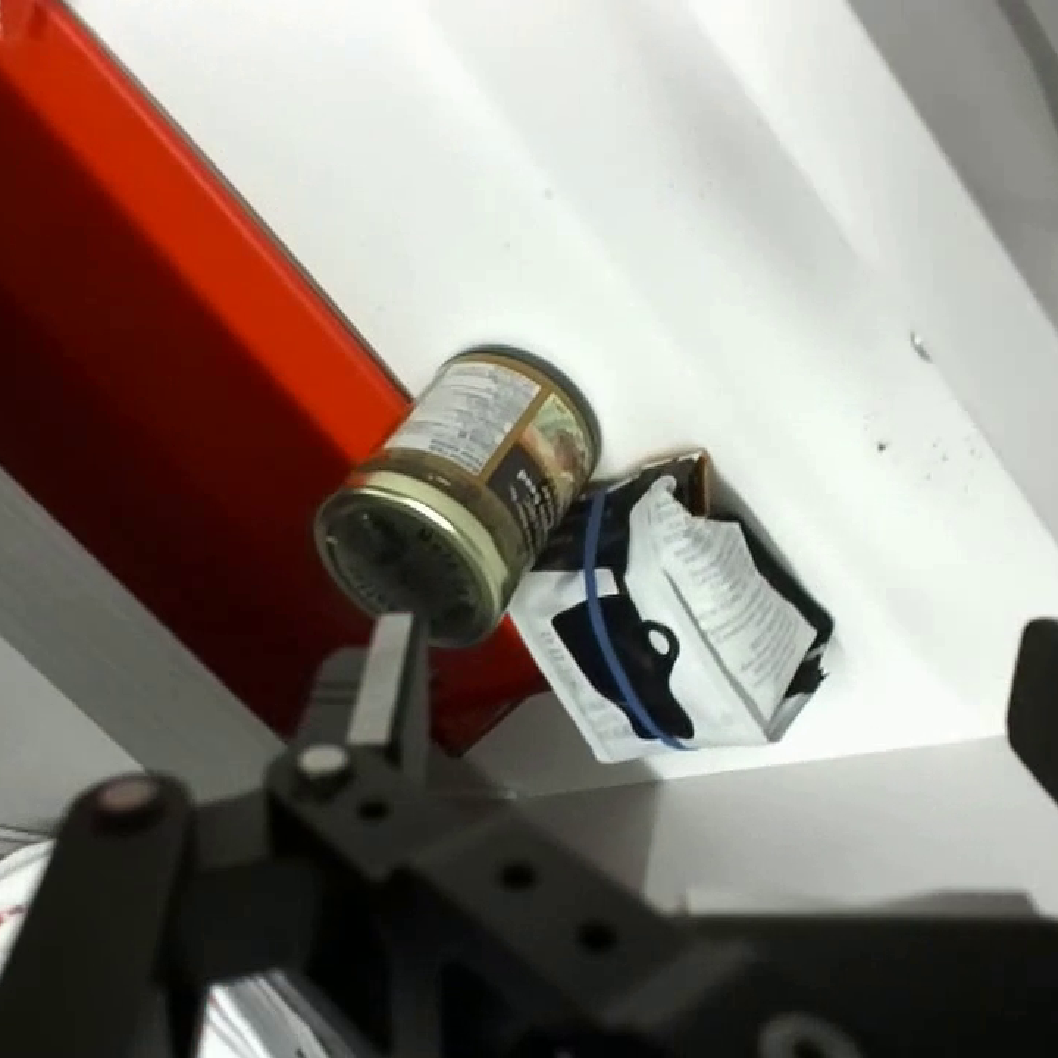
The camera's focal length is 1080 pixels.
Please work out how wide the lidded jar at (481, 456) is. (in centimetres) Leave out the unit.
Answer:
6.5
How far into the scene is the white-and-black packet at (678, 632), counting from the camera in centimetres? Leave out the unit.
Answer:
37.7
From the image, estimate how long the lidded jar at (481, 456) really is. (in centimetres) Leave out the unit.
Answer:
11.1
